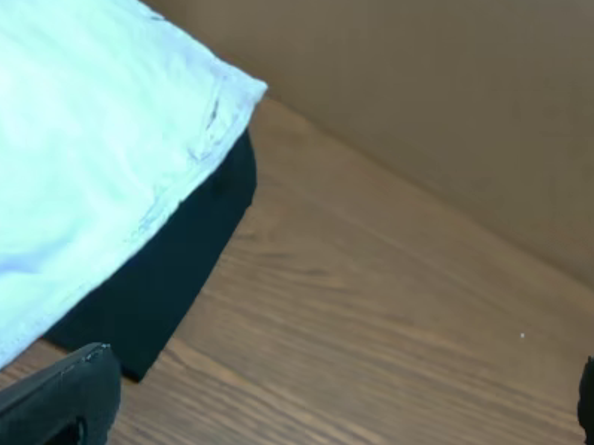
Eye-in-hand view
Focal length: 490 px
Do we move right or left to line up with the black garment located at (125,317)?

left

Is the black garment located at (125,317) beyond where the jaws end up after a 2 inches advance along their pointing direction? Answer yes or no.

yes

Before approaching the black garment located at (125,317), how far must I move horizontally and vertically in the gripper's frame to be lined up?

4.9 inches left / 3.9 inches down

